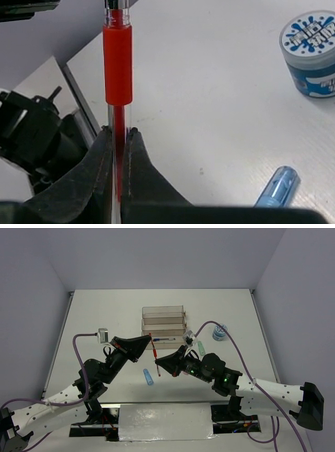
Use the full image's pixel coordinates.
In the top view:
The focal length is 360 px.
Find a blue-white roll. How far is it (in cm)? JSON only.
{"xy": [318, 54], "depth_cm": 33.7}
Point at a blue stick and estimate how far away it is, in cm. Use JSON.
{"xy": [278, 187], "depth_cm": 34.5}
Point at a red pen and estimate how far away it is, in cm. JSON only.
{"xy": [116, 60], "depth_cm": 12.6}
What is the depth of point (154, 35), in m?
0.610
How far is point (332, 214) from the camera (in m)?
0.317
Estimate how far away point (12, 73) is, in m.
0.737
